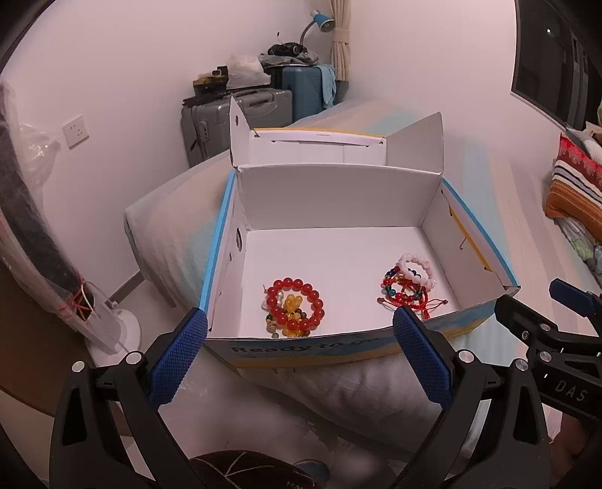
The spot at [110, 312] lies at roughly 66.9 cm from the camera.
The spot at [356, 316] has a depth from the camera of 28.7 cm.
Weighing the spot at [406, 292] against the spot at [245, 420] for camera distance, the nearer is the spot at [406, 292].
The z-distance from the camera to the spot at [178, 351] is 7.8 cm.
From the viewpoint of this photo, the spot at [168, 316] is 83.0 cm away.
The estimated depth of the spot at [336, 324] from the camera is 27.9 cm.
